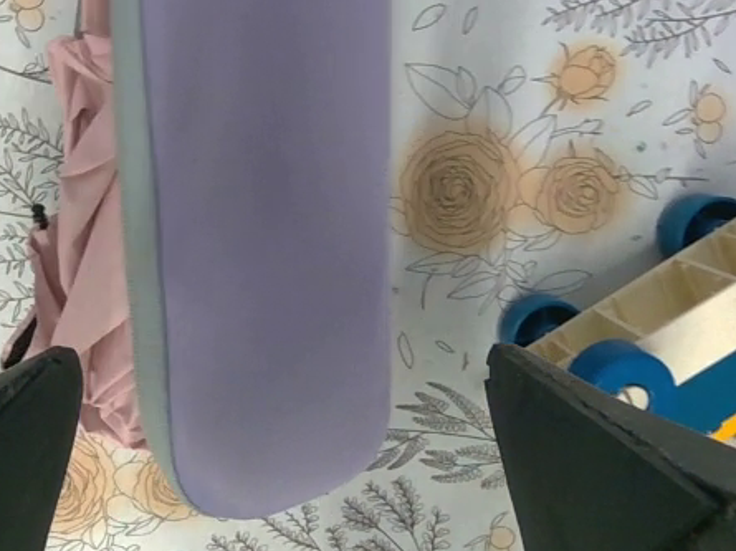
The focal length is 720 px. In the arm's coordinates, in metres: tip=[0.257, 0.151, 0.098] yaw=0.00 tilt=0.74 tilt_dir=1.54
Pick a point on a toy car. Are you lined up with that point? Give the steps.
Toy car: pixel (720, 306)
Going straight down, the gripper lands at: (281, 334)
Gap right in the image ≈ 0.124 m
Gap up in the image ≈ 0.000 m
Image right, in the arm's axes = (cos(yaw), sin(yaw)) = (cos(0.00), sin(0.00)) = (1.000, 0.000)
Image up, in the arm's axes = (-sin(yaw), cos(yaw)) = (0.000, 1.000)
Move = gap right × image right + gap up × image up = 0.124 × (1.000, 0.000) + 0.000 × (0.000, 1.000) = (0.124, 0.000) m
Target = tip + move = (0.257, 0.151) + (0.124, 0.000) = (0.381, 0.151) m
Length of the move = √(0.124² + 0.000²) = 0.124 m
Lined up (within 0.02 m)? 0.124 ≥ 0.02, so no
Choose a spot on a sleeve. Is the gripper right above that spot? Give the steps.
Sleeve: pixel (257, 182)
Going straight down, the gripper lands at: (281, 334)
Gap right in the image ≈ -0.006 m
Gap up in the image ≈ 0.036 m
Image right, in the arm's axes = (cos(yaw), sin(yaw)) = (cos(0.00), sin(0.00)) = (1.000, 0.000)
Image up, in the arm's axes = (-sin(yaw), cos(yaw)) = (0.000, 1.000)
Move = gap right × image right + gap up × image up = -0.006 × (1.000, 0.000) + 0.036 × (0.000, 1.000) = (-0.006, 0.036) m
Target = tip + move = (0.257, 0.151) + (-0.006, 0.036) = (0.251, 0.187) m
Length of the move = √((-0.006)² + 0.036²) = 0.036 m
Lined up (within 0.02 m)? 0.036 ≥ 0.02, so no
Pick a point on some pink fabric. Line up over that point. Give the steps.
Pink fabric: pixel (88, 215)
Going straight down, the gripper lands at: (281, 334)
Gap right in the image ≈ -0.049 m
Gap up in the image ≈ 0.028 m
Image right, in the arm's axes = (cos(yaw), sin(yaw)) = (cos(0.00), sin(0.00)) = (1.000, 0.000)
Image up, in the arm's axes = (-sin(yaw), cos(yaw)) = (0.000, 1.000)
Move = gap right × image right + gap up × image up = -0.049 × (1.000, 0.000) + 0.028 × (0.000, 1.000) = (-0.049, 0.028) m
Target = tip + move = (0.257, 0.151) + (-0.049, 0.028) = (0.208, 0.179) m
Length of the move = √((-0.049)² + 0.028²) = 0.056 m
Lined up before the move (within 0.02 m)? 0.056 ≥ 0.02, so no
